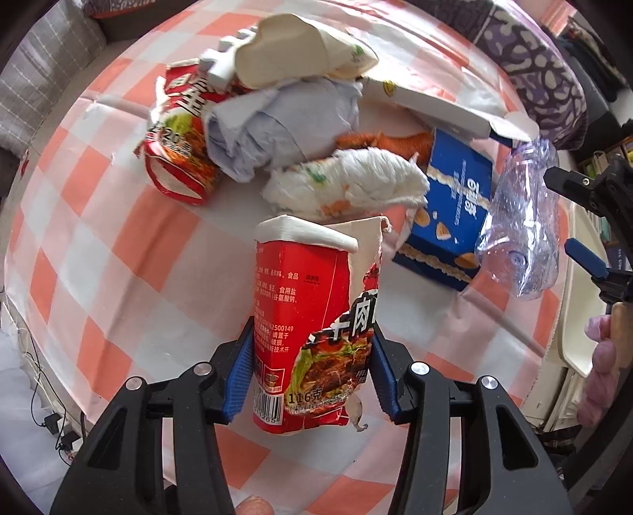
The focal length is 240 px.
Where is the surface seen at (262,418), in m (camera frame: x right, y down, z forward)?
(-0.021, 0.065, 0.086)

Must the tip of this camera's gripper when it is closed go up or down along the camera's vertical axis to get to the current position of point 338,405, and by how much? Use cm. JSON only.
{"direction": "down", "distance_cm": 2.9}

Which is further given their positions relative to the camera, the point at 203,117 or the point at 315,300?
the point at 203,117

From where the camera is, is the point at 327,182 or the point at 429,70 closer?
the point at 327,182

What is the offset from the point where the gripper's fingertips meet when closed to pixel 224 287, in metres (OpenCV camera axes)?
(-0.057, -0.018, 0.023)

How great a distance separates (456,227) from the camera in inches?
5.58

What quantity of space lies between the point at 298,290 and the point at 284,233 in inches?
0.81

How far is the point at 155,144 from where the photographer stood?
0.388 feet

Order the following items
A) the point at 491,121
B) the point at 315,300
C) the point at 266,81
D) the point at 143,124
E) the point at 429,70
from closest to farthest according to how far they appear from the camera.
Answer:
the point at 315,300 → the point at 266,81 → the point at 491,121 → the point at 143,124 → the point at 429,70

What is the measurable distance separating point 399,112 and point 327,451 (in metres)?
0.283

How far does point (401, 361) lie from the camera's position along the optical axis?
0.082m

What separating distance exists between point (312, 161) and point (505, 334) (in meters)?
0.225

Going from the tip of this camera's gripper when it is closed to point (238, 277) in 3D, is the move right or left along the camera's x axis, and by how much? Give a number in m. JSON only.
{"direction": "left", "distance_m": 0.048}

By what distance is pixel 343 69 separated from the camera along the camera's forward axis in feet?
0.370

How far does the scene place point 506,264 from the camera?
0.432 feet

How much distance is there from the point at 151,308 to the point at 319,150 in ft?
0.521

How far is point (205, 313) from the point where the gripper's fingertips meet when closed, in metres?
0.073

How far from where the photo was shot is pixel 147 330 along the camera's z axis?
144mm

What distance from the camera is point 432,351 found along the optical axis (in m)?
0.160

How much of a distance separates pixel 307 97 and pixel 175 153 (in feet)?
0.286

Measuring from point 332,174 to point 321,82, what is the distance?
0.062m

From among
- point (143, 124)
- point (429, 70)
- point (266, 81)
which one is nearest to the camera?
point (266, 81)

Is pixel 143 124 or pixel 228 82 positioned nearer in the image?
pixel 228 82

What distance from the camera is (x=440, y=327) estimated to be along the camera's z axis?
16.3 centimetres

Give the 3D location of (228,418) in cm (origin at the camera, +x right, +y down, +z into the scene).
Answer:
(-2.6, 4.9, 6.2)

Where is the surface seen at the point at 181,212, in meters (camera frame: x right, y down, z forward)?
(-0.093, -0.036, 0.155)

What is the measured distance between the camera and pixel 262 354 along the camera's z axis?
0.087 meters
